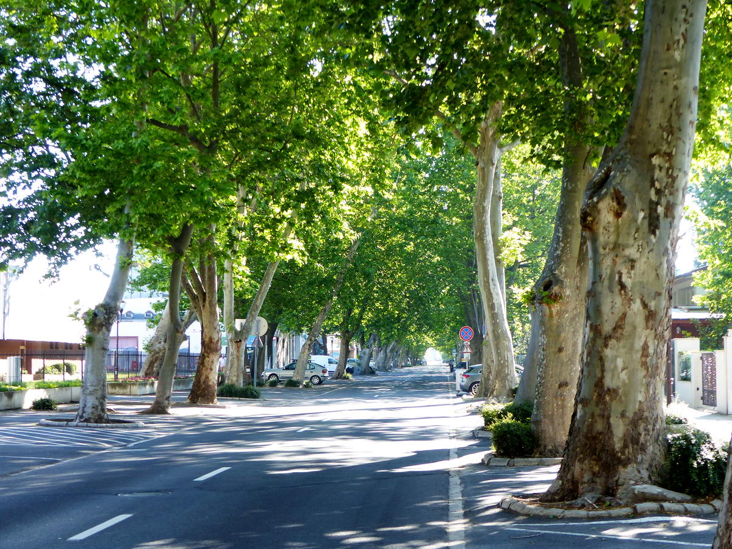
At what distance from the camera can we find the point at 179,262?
24281 mm

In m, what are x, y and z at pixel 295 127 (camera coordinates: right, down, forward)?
(-1.84, -3.82, 22.11)

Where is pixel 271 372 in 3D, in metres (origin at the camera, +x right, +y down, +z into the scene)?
(-6.48, 6.73, 58.34)

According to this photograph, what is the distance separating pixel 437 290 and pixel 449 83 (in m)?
39.9

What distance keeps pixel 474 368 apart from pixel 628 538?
3289 centimetres

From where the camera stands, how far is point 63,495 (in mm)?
10648

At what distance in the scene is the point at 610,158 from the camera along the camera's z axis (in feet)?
29.7

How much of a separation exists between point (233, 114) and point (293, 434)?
8608 millimetres

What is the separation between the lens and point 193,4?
2300 cm

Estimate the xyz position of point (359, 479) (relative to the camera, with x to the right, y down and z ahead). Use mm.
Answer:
(-93, 2966, 12258)

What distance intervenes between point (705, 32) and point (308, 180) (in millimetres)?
11088

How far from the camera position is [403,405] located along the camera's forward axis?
3234cm

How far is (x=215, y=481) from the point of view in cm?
1200

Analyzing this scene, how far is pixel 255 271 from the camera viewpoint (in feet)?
153

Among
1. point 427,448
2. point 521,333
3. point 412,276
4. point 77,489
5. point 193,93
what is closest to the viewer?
point 77,489

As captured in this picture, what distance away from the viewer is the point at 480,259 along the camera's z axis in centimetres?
2495

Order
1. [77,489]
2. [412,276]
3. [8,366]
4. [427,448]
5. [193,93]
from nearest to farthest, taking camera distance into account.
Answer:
1. [77,489]
2. [427,448]
3. [193,93]
4. [8,366]
5. [412,276]

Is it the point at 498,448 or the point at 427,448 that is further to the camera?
the point at 427,448

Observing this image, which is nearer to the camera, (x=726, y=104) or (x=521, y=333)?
(x=726, y=104)

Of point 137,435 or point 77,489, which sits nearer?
point 77,489

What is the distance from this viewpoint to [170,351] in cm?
2511

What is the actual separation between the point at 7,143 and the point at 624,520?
63.2 feet

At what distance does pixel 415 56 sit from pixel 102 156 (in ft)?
30.8
